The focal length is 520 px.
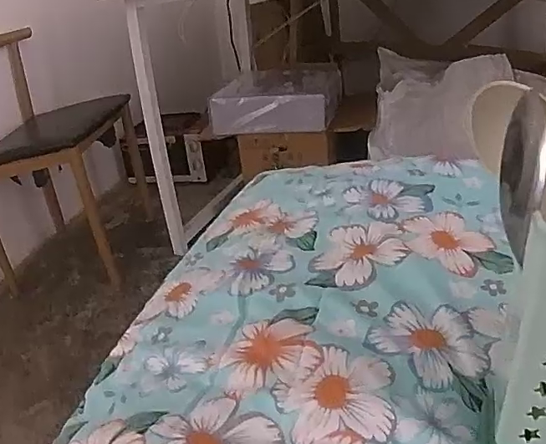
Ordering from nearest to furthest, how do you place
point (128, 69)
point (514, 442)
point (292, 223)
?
point (514, 442) → point (292, 223) → point (128, 69)

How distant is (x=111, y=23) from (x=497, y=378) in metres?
1.863

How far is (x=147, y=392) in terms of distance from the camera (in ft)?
0.921

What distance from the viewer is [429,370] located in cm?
26.1

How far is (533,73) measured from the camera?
1.385 m

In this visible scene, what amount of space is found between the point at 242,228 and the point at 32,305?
107.4 centimetres

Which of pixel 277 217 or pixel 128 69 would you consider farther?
pixel 128 69

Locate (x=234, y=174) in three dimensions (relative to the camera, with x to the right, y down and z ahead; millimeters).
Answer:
(-135, -167, 1789)

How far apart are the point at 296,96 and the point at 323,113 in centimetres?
7.4

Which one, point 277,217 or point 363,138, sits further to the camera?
point 363,138

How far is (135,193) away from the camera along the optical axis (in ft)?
5.888

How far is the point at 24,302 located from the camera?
1.309m

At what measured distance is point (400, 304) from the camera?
1.002 feet

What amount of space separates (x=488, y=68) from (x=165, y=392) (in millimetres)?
1326

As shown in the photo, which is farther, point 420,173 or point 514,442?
point 420,173

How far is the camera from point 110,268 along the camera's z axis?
1281 mm

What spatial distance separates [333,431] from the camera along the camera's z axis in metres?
0.229

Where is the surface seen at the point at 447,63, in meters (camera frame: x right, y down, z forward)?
(0.479, -0.477, 1.383)

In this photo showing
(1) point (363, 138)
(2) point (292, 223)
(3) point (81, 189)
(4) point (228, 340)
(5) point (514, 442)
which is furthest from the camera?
(1) point (363, 138)

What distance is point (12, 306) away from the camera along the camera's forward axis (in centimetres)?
130.2

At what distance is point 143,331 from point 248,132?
0.955 m

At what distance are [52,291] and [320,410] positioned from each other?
1.266 meters

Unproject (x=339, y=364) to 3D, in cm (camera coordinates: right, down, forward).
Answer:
(3.5, 7.5, 26.2)
